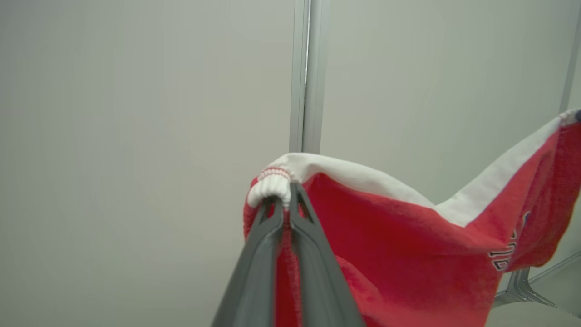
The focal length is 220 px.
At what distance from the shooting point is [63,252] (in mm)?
360

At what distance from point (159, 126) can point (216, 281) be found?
0.338 metres

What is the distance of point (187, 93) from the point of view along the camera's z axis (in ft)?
1.245

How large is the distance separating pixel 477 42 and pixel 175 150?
2.642ft

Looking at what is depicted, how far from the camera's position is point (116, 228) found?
0.384 m

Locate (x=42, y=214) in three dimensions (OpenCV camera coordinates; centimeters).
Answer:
(-40.0, 6.5, 33.8)

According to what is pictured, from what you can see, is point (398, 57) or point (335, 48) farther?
point (398, 57)

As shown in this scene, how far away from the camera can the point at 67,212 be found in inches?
13.81

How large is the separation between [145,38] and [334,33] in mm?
339

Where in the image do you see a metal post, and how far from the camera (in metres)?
(311, 77), 0.453 metres

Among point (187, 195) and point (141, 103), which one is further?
point (187, 195)

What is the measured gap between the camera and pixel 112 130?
35.1cm

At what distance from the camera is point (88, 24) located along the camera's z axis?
1.009ft

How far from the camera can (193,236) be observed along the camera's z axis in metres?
0.439

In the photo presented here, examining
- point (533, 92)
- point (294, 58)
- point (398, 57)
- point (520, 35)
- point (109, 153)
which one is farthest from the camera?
point (533, 92)

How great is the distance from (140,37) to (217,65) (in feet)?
0.392

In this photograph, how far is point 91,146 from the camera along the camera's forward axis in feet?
1.131

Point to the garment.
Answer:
[399, 245]

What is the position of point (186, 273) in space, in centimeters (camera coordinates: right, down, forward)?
(-21.4, 20.4, 45.0)
